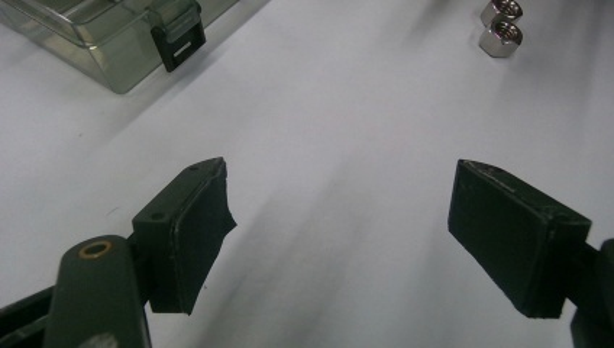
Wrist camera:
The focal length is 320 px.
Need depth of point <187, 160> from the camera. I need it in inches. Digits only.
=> 5.6
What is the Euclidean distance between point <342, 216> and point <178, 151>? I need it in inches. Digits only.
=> 3.2
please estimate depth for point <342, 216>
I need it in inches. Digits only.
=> 5.5
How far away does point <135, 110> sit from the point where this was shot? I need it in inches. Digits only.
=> 5.9
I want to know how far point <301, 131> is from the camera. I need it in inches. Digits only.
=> 6.2
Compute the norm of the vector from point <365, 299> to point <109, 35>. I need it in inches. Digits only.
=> 5.8
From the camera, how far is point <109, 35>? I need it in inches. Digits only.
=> 5.0
